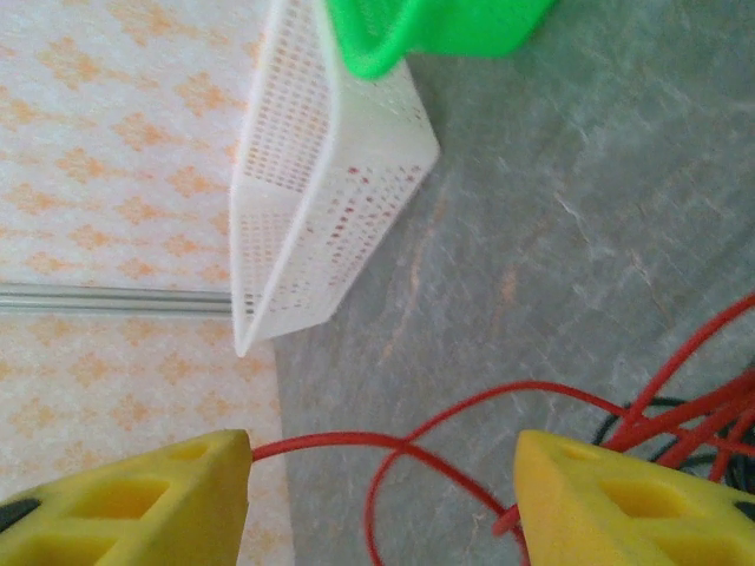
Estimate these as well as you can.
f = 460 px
For the green basket @ x=375, y=30 versus the white basket @ x=339, y=147 in the camera frame, the vertical direction is up.
Compared with the white basket @ x=339, y=147, the jaws are further to the right in the image.
